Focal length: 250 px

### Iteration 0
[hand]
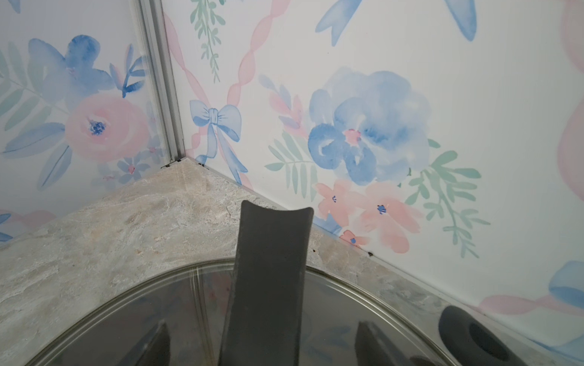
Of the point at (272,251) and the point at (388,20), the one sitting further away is the point at (388,20).

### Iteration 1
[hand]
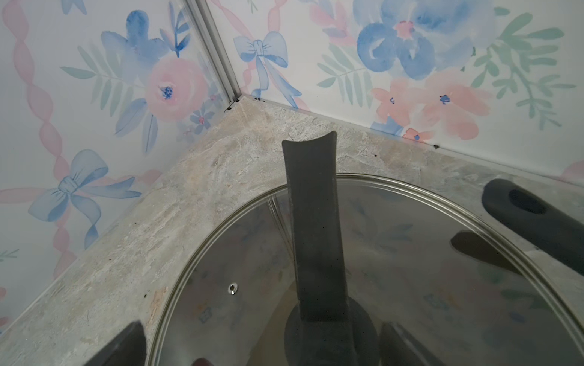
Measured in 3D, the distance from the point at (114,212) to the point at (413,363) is 60.4 cm.
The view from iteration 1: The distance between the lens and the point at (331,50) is 41.9 cm.
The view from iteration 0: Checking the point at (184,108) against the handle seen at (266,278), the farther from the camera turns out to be the point at (184,108).

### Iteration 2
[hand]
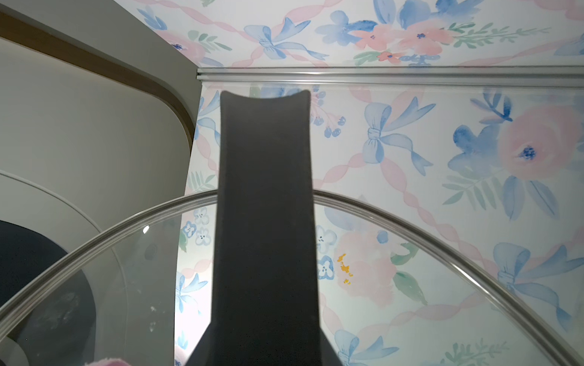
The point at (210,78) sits 78.7 cm from the camera.
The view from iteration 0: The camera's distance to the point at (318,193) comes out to 41.1 cm.
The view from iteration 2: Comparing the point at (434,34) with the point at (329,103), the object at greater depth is the point at (329,103).
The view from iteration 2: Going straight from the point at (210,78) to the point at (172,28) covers 19.5 cm.
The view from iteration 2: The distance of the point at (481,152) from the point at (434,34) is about 28.0 cm.
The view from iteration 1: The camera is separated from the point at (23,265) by 40.4 cm.
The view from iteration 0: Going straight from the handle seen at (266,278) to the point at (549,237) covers 31.4 cm.
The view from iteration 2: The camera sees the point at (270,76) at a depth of 73.4 cm.
